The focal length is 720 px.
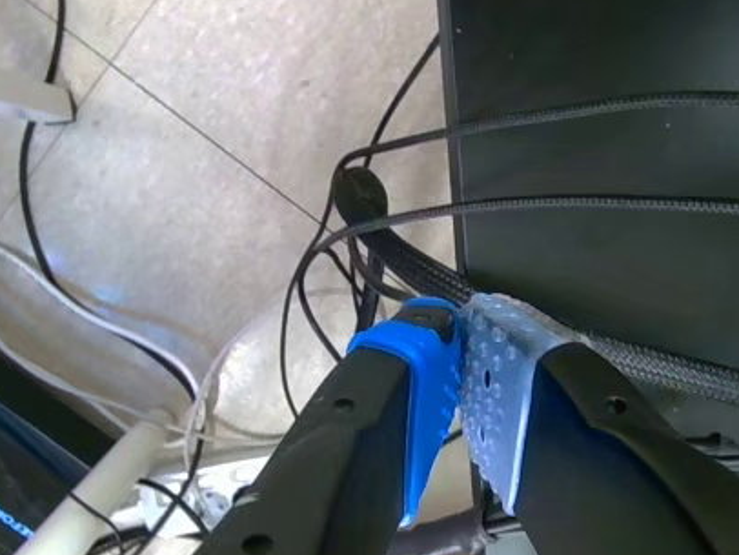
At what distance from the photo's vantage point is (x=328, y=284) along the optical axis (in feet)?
2.566

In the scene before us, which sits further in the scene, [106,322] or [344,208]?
[106,322]

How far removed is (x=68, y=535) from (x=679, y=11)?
20.86 inches

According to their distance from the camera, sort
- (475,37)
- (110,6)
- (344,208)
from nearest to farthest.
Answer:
(475,37), (344,208), (110,6)

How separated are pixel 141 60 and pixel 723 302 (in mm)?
656

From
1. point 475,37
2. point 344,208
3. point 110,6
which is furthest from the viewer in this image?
point 110,6

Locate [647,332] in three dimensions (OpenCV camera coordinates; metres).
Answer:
(0.119, 0.023, 0.300)

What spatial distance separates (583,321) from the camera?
0.980ft

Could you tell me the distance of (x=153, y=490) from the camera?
0.805 m

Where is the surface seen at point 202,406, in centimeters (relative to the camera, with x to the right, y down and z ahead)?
(-19.0, 14.8, 82.4)

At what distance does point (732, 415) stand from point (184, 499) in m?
0.657

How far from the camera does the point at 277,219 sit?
79.3 centimetres

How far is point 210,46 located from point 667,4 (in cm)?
57.9

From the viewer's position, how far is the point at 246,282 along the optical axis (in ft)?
2.636

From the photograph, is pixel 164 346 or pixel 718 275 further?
pixel 164 346

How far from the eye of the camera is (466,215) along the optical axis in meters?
0.293

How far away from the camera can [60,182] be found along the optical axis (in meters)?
0.787

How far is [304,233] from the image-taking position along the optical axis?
795 mm

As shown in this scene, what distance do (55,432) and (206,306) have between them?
200 millimetres

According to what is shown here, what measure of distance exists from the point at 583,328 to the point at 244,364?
58.1 cm

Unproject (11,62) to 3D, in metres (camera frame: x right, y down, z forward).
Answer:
(-0.374, -0.225, 0.768)

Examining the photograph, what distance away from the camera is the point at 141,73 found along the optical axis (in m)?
0.769

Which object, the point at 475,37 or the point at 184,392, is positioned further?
the point at 184,392
